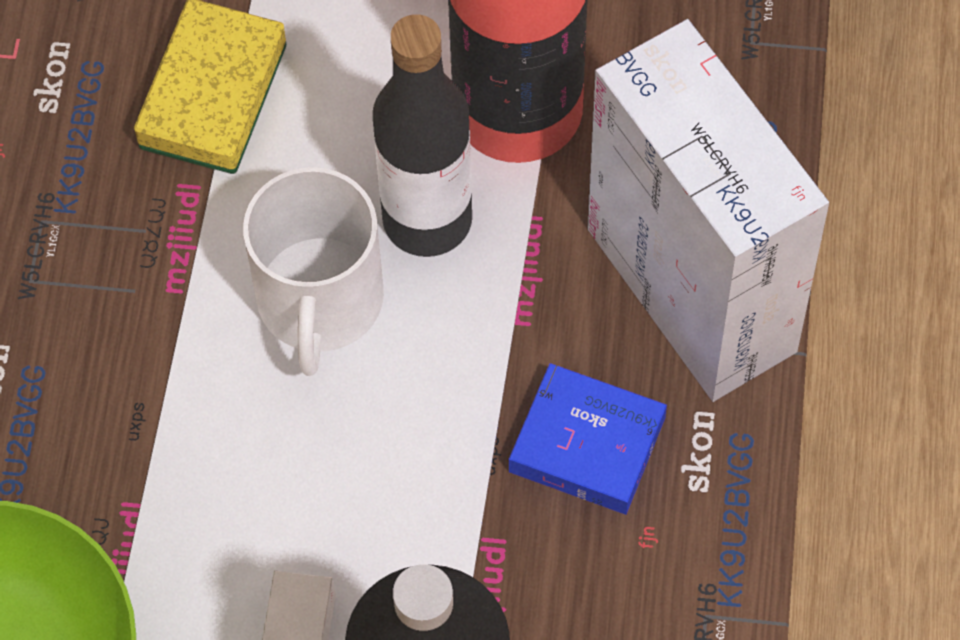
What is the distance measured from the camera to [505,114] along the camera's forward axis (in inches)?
71.79

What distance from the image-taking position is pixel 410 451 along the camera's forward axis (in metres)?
1.793

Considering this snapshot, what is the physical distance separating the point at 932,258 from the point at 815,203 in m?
0.980

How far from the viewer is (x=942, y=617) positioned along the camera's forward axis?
2.438 m

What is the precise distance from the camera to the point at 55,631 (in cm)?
173.8

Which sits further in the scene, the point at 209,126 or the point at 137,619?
the point at 209,126

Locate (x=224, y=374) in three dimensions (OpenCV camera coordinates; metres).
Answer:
(-0.165, 0.035, 1.818)

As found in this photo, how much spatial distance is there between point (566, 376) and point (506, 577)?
0.443ft

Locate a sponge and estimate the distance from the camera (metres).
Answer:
(211, 86), 1.878 metres

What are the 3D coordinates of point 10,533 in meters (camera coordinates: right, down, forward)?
(-0.289, 0.131, 1.729)

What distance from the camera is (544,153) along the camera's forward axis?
1.877 metres

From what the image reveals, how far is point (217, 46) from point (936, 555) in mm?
900

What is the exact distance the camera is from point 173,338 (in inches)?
72.13

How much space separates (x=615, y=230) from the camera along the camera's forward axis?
180.5 cm

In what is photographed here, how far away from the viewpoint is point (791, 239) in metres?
1.647

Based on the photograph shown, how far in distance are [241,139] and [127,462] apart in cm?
23.3
